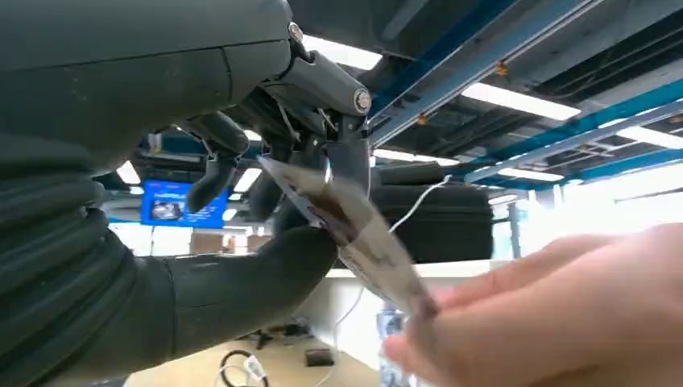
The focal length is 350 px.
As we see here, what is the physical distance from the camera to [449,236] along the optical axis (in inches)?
18.24

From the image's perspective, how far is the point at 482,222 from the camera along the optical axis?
1.566 ft

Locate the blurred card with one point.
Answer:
[354,234]

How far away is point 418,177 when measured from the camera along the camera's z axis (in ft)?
1.624

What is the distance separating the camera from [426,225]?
458mm
